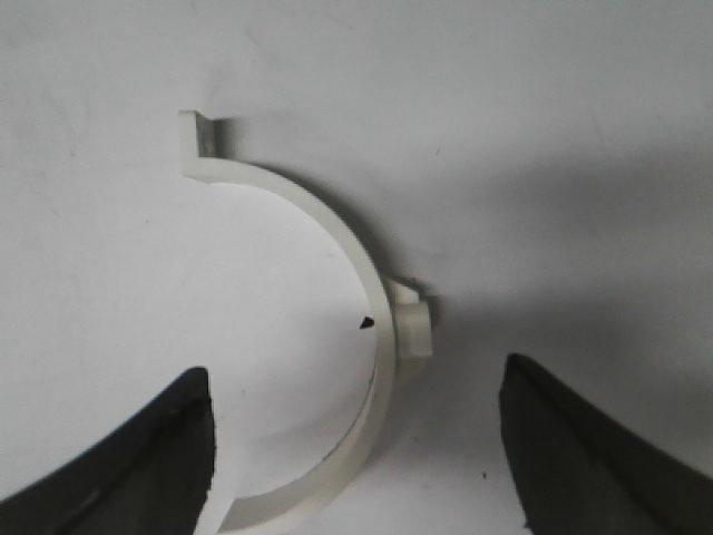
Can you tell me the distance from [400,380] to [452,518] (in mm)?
54

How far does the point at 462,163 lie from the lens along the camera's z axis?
187 mm

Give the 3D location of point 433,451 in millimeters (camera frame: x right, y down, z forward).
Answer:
(28, 68, 189)

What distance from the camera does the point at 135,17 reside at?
0.627 feet

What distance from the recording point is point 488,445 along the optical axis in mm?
188

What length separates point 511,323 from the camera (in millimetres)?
187

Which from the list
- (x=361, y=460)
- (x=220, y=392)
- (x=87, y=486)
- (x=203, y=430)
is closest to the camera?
(x=87, y=486)

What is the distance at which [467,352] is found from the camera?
0.617 ft

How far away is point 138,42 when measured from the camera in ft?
0.627

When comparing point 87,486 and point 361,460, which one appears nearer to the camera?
point 87,486

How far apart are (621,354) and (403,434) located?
7.8 cm

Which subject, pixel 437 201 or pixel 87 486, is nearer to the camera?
pixel 87 486

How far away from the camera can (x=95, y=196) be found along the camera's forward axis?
19.2 cm

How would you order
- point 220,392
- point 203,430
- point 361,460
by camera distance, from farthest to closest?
point 220,392 → point 361,460 → point 203,430

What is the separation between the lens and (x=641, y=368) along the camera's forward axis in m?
0.186

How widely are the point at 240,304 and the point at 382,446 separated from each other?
2.73 inches

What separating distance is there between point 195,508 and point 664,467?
7.7cm

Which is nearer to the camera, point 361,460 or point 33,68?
point 361,460

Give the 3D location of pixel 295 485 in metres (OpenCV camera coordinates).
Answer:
(-0.019, 0.078, 0.186)

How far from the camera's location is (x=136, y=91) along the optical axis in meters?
0.191

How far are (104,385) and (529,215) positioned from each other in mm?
158

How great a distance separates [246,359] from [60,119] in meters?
0.105

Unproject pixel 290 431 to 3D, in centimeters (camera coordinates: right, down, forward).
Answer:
(-2.2, 6.1, 19.0)
